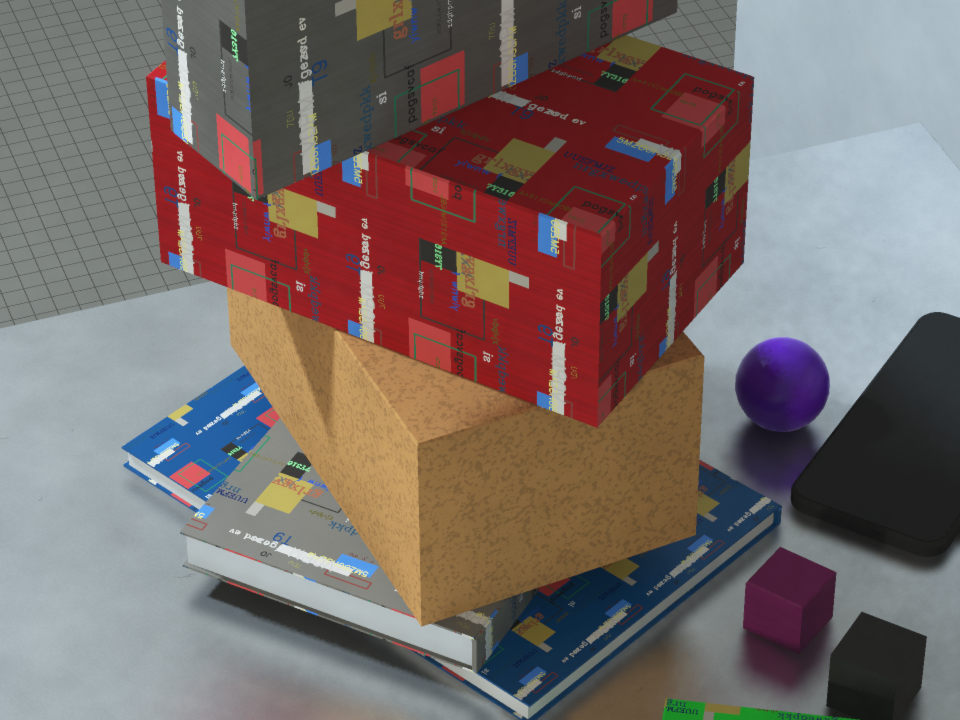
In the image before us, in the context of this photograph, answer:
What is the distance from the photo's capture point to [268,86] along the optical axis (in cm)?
116.1

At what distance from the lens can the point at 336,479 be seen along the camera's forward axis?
1325 mm

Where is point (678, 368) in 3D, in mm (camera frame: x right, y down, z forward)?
(75, 3, 1257)

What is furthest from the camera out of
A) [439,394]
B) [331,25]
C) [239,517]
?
[239,517]

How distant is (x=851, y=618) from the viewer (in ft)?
4.34

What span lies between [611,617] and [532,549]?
51 mm

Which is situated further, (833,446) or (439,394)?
(833,446)

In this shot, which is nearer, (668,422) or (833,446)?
(668,422)

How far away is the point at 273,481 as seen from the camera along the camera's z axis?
134.4 centimetres

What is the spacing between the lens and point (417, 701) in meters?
1.29

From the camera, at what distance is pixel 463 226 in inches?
47.39

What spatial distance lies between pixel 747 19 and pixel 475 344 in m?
0.93

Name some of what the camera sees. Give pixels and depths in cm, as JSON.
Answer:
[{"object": "phone", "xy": [897, 449], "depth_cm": 139.0}, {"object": "block", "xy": [789, 600], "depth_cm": 129.4}]

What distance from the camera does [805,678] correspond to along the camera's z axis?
51.09 inches

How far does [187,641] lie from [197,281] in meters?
1.48

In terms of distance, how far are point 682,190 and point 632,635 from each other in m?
0.20

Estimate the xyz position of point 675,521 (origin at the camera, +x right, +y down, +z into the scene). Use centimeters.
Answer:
(7.6, 6.3, 130.7)

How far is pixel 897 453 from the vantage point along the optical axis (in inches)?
54.66
